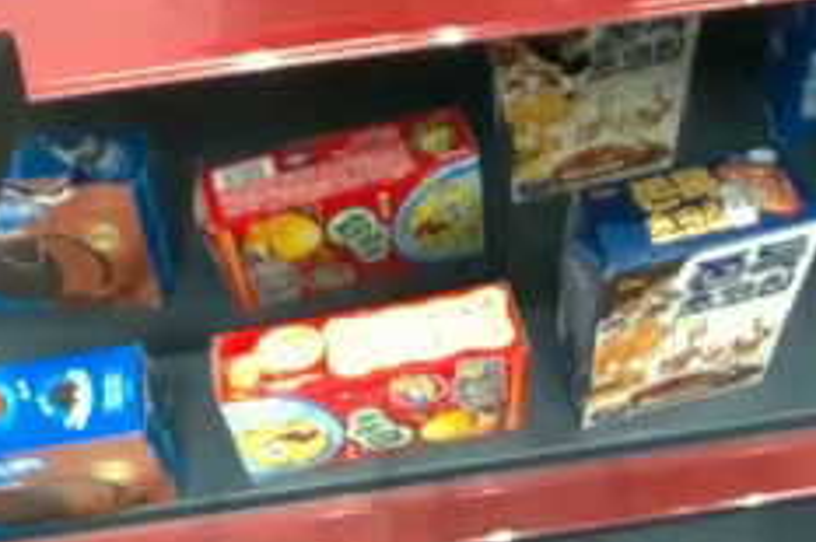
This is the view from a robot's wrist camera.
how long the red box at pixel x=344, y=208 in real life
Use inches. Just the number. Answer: 5.5
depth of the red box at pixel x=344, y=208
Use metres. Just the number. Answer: 0.594
